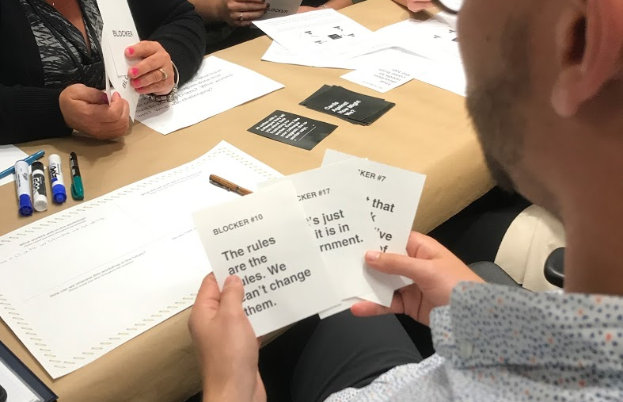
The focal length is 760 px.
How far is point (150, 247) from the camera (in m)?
0.899
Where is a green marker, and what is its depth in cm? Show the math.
Position in the image: (76, 178)
Edges: (72, 152), (79, 200)
Span in the image = √((79 − 72)² + (200 − 152)²) = 49 px
Actual span ≈ 6.2 cm
Distance = focal length × actual span / span in the image = 760 × 6.2 / 49 = 96.2 cm
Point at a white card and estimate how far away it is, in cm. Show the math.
Position in the image: (384, 211)
Edges: (384, 165), (385, 304)
Span in the image = √((385 − 384)² + (304 − 165)²) = 139 px
Actual span ≈ 15.9 cm
Distance = focal length × actual span / span in the image = 760 × 15.9 / 139 = 86.9 cm
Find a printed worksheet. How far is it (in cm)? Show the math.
Position in the image: (206, 95)
Edges: (139, 120), (261, 74)
Span in the image = √((261 − 139)² + (120 − 74)²) = 130 px
Actual span ≈ 20.7 cm
Distance = focal length × actual span / span in the image = 760 × 20.7 / 130 = 121.0 cm
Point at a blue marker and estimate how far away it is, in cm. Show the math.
Position in the image: (23, 188)
Edges: (20, 160), (26, 216)
Span in the image = √((26 − 20)² + (216 − 160)²) = 56 px
Actual span ≈ 7.2 cm
Distance = focal length × actual span / span in the image = 760 × 7.2 / 56 = 97.7 cm
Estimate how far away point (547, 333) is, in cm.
65.5
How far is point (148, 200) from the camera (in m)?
0.970
